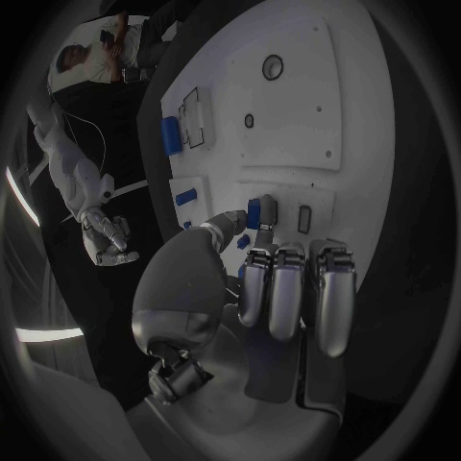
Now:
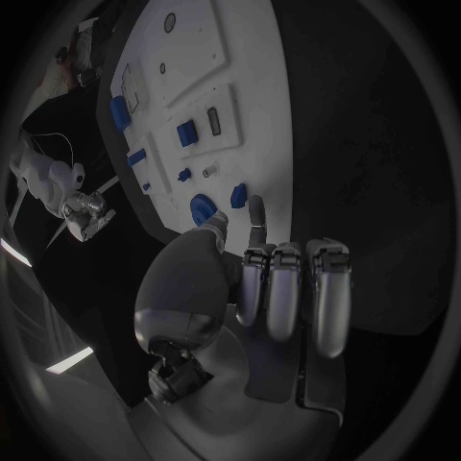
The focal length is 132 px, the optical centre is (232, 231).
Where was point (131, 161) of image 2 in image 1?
[177, 199]
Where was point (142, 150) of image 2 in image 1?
[193, 190]
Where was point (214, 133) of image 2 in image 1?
[300, 231]
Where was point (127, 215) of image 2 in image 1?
[147, 222]
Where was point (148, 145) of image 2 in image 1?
[202, 190]
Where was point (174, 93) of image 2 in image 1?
[259, 159]
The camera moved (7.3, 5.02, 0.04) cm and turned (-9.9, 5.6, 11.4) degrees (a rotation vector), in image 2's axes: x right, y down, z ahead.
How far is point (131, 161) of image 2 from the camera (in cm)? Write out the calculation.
In image 1: (177, 199)
Lens distortion: too large to triangulate
Estimated depth ≈ 19.0 cm
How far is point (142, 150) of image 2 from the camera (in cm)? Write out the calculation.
In image 1: (193, 190)
Lens distortion: too large to triangulate
Estimated depth ≈ 20.4 cm
